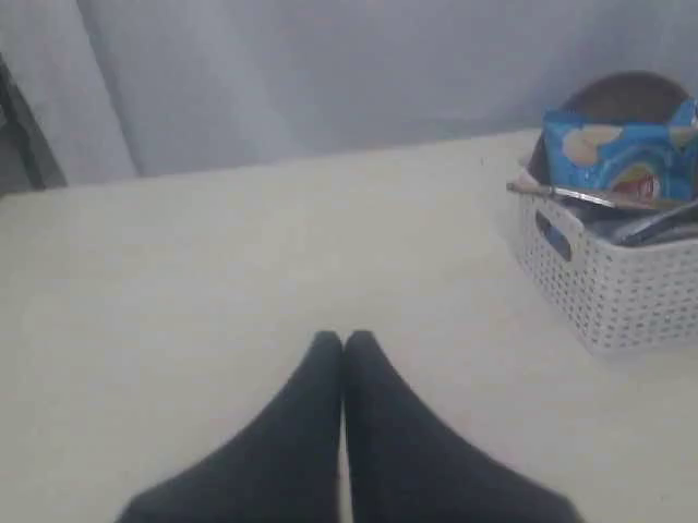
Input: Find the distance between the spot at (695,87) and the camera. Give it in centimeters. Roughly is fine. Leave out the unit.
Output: 94
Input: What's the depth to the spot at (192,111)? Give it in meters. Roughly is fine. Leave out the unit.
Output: 0.83
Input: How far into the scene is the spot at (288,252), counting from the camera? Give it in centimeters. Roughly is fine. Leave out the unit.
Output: 50
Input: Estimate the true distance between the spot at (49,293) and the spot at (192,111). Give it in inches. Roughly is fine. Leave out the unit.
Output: 17
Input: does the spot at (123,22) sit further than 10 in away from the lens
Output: Yep.
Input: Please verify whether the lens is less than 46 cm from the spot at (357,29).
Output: Nope.
